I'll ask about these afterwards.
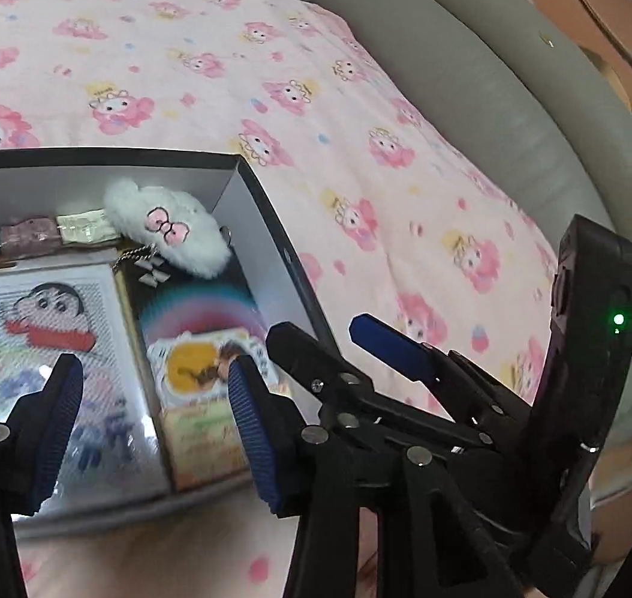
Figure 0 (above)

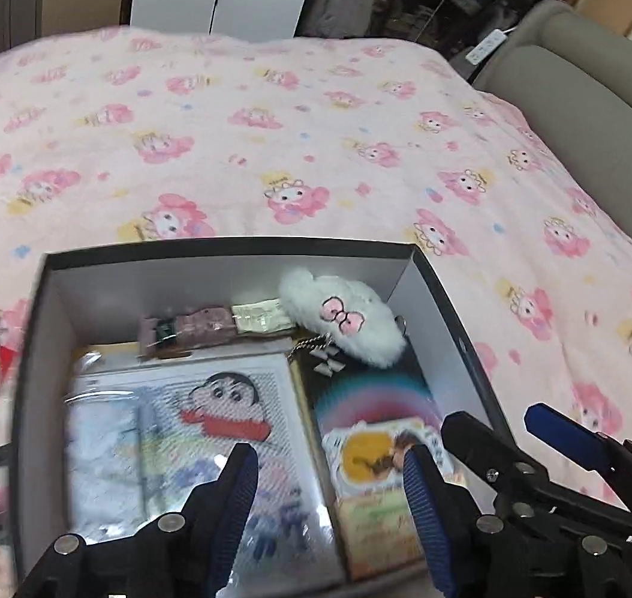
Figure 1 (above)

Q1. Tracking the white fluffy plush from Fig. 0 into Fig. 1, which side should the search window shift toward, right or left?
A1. right

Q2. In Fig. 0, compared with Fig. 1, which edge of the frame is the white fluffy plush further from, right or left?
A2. right

